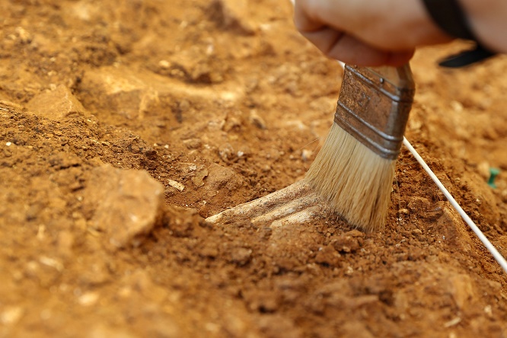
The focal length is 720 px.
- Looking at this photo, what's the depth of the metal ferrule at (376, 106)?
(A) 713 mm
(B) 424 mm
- B
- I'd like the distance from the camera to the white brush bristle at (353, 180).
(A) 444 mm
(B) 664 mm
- A
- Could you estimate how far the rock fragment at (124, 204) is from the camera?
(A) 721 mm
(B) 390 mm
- B
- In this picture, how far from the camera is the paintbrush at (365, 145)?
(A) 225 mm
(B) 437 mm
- B
